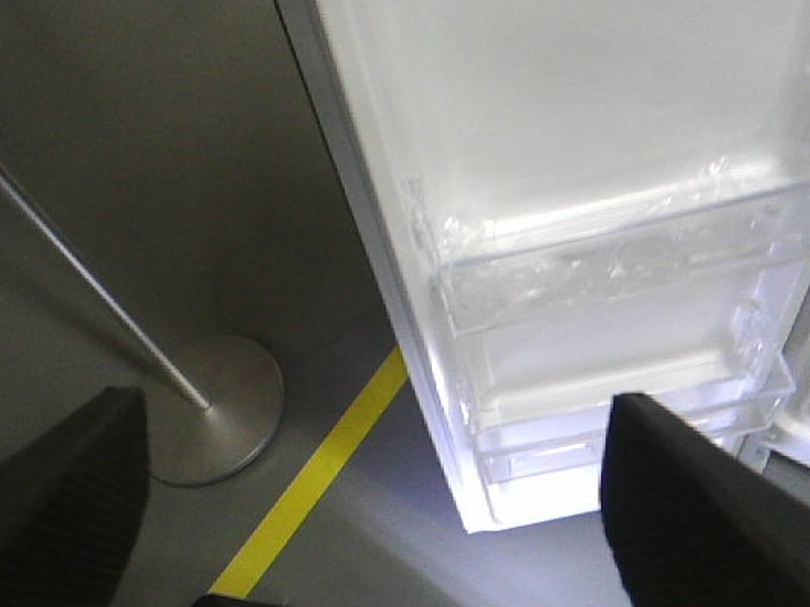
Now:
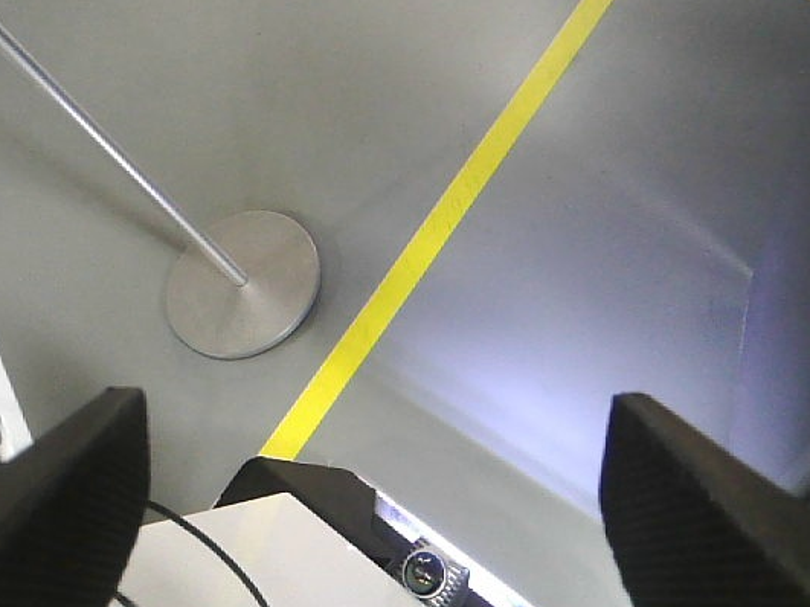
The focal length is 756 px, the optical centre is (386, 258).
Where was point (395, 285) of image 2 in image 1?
[359, 416]
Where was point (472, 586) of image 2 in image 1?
out of view
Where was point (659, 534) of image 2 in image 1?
on the gripper
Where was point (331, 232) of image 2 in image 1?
[298, 360]
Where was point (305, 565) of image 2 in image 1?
out of view
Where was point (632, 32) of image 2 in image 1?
hidden
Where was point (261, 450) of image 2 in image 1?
[213, 586]
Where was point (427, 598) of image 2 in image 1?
out of view
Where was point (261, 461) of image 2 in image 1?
[213, 599]
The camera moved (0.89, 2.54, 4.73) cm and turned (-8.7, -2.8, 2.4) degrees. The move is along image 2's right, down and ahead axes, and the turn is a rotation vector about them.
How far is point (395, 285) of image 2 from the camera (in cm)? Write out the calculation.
Same point in image 1: (359, 416)
Lens distortion: small
With the camera's turn undone = (359, 416) rotated by (8.7, 2.8, -2.4) degrees = (400, 299)
Parallax in y = 299 - 285 = 14 px
Pixels from centre = 299 - 258 = 41 px
Depth = (focal length × move down - pixels from centre × move ahead) / parallax = (756 × 2.54 - 41 × 4.73) / 14 = (1920.24 - 193.93) / 14 = 1726.31 / 14 = 123.3 cm
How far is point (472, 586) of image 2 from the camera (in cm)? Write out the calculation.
Same point in image 1: out of view, so can't triangulate
Depth ≈ 91.7 cm
